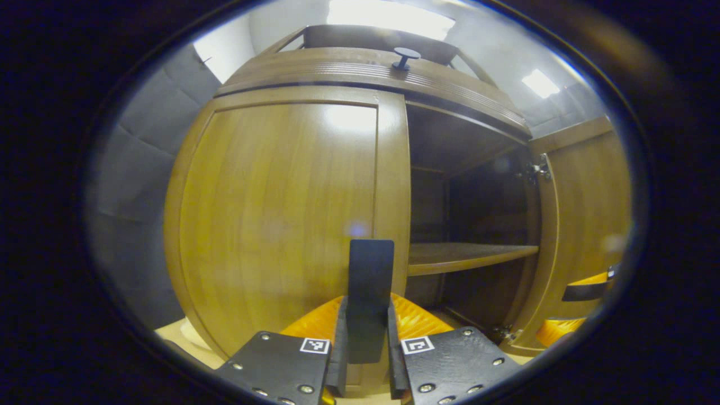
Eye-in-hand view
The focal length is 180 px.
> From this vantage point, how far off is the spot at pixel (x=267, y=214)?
12.3 cm.
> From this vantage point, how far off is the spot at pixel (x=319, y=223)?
12.6 cm.
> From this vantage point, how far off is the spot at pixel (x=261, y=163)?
12.8 cm.
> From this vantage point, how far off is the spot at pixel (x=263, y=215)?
12.2 cm.
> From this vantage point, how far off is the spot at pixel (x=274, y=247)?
11.9 cm.
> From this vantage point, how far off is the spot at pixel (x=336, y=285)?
12.0 cm.
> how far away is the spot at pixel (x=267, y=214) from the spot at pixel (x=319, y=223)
4.1 cm.
